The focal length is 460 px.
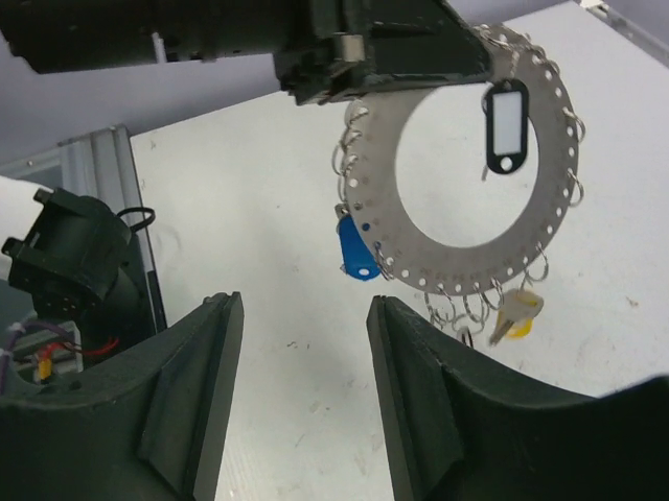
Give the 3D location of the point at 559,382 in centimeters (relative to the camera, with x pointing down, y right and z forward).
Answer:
(11.3, 19.2, 39.5)

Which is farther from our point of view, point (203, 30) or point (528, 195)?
point (528, 195)

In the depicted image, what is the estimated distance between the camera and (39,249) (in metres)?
0.314

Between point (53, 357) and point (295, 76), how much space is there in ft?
1.207

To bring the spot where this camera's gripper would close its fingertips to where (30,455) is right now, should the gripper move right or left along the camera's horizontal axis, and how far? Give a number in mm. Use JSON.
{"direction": "left", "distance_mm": 21}

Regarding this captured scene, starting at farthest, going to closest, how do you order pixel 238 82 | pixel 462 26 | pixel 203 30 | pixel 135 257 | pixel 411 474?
1. pixel 238 82
2. pixel 135 257
3. pixel 462 26
4. pixel 203 30
5. pixel 411 474

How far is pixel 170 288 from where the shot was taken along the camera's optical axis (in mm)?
462

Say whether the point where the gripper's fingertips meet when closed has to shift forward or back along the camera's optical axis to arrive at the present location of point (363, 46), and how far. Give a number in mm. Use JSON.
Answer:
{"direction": "forward", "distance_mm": 22}

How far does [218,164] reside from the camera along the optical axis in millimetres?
558

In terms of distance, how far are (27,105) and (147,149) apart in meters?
0.147

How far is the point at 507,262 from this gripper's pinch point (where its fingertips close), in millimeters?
146

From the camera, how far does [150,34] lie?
0.543 feet

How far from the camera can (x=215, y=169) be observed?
1.816 ft

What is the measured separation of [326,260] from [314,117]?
8.89 inches

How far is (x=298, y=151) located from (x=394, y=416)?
1.582 ft

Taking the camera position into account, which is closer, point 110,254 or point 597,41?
point 110,254

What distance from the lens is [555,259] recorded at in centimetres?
46.4

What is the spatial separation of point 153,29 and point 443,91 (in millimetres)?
517

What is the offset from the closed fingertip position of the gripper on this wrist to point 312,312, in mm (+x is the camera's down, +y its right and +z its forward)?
(42, -12, 292)

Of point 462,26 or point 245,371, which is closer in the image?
point 462,26

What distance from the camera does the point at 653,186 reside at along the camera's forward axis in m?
0.510

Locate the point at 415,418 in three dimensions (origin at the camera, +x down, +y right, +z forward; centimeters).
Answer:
(3.5, 1.7, 9.5)

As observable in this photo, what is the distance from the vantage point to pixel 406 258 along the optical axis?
0.230 meters

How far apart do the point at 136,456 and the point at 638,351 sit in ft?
1.501

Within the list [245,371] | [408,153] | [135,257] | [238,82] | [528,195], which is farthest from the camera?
[238,82]

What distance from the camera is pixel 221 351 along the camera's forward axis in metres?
0.121

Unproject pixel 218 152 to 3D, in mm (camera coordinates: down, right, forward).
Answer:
(-124, -147, 571)
